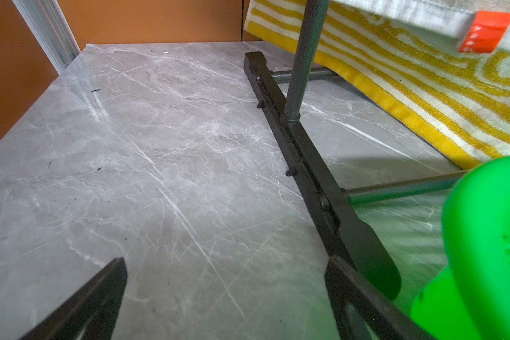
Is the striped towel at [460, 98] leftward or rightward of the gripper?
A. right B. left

A. right

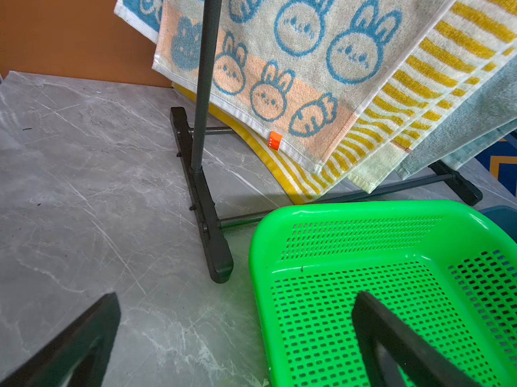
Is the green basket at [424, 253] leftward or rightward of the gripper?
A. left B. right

B. right

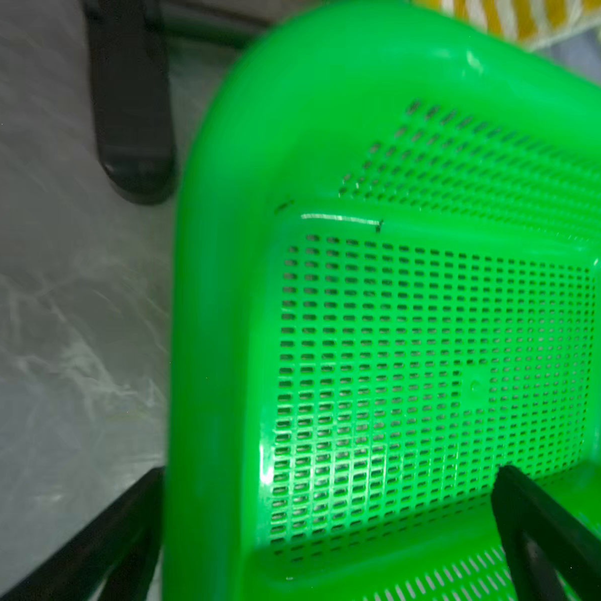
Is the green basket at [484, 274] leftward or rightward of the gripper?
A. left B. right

B. right

